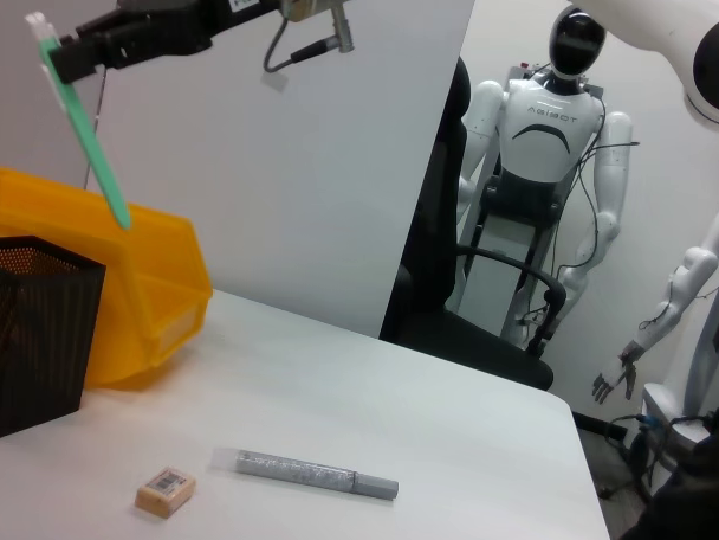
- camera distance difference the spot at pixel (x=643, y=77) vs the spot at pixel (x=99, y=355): 2.10 m
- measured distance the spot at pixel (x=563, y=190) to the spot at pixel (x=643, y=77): 0.56 m
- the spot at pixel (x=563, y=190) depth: 2.47 m
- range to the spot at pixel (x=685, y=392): 2.67 m
